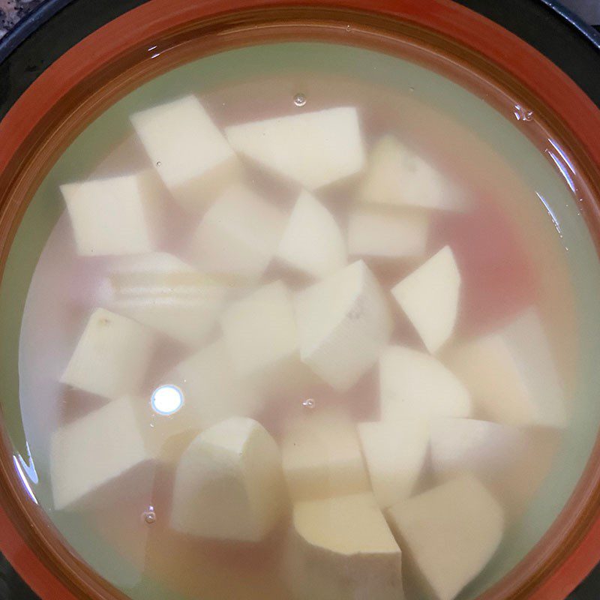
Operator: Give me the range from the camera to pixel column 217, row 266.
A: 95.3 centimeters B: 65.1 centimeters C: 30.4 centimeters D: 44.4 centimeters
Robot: C
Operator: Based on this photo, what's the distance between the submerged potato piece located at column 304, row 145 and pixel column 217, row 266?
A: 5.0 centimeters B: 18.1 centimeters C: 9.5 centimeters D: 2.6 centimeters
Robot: A
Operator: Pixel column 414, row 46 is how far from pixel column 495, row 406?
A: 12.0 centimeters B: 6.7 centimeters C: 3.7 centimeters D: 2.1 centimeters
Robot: A
